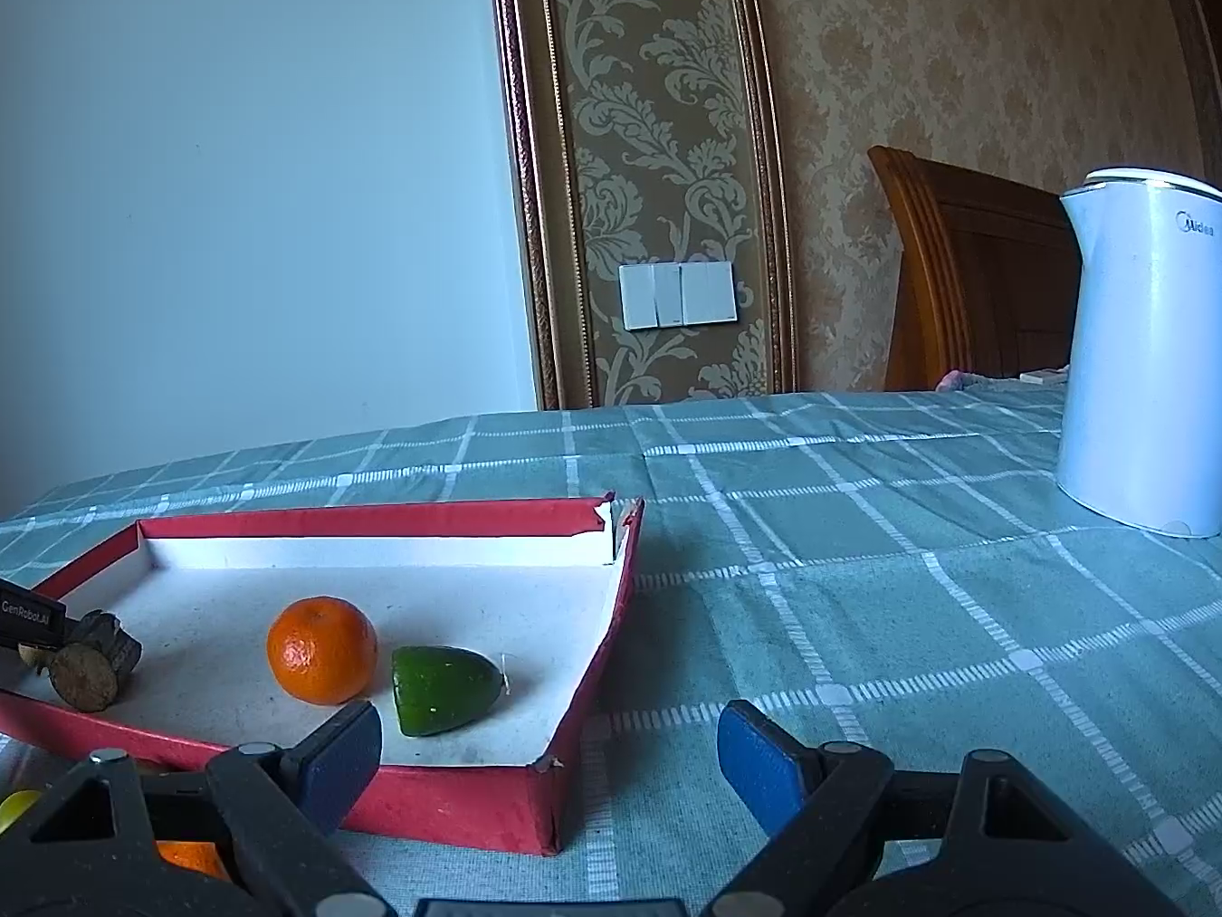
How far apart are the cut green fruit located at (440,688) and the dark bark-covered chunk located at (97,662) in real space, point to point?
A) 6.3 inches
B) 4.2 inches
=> A) 6.3 inches
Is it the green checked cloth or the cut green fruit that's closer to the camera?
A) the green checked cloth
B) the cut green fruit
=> B) the cut green fruit
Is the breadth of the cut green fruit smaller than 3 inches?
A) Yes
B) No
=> A) Yes
